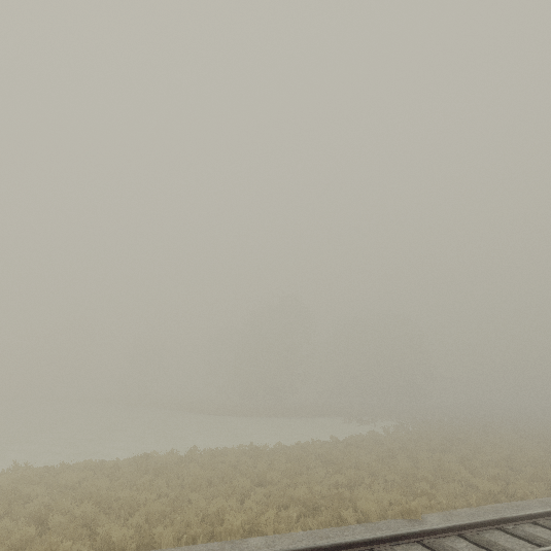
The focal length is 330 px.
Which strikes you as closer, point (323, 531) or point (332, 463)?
point (323, 531)

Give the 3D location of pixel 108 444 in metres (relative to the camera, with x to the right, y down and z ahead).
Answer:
(-12.12, 12.49, 24.95)

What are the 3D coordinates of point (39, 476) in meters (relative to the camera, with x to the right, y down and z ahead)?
(-8.33, 7.20, 12.23)

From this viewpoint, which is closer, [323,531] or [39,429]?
[323,531]

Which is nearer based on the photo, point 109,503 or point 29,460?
point 109,503

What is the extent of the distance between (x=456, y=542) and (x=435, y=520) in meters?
1.75

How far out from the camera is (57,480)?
13350 mm

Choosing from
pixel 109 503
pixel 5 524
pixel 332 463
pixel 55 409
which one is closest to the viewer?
pixel 5 524

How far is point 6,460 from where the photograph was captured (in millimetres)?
19207

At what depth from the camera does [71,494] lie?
11423 mm

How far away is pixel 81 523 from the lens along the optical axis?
9275mm

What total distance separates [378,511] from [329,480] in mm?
3962

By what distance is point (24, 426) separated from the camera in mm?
33545

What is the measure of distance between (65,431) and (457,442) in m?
32.8

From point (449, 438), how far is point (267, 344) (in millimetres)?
33467

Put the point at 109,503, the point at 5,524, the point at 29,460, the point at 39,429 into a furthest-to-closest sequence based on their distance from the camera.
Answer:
the point at 39,429, the point at 29,460, the point at 109,503, the point at 5,524
